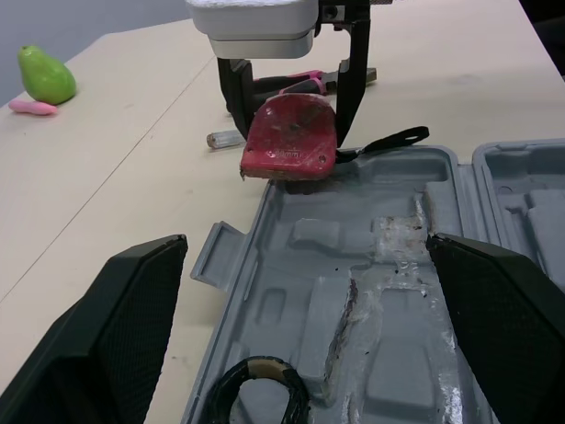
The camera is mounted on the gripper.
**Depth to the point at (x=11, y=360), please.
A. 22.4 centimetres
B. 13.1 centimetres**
A

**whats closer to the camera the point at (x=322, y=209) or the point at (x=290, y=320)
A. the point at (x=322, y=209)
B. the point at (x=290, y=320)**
B

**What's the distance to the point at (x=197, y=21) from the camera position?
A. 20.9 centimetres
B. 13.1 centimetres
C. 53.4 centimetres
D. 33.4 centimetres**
B

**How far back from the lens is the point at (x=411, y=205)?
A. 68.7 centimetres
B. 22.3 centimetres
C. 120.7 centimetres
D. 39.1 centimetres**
B

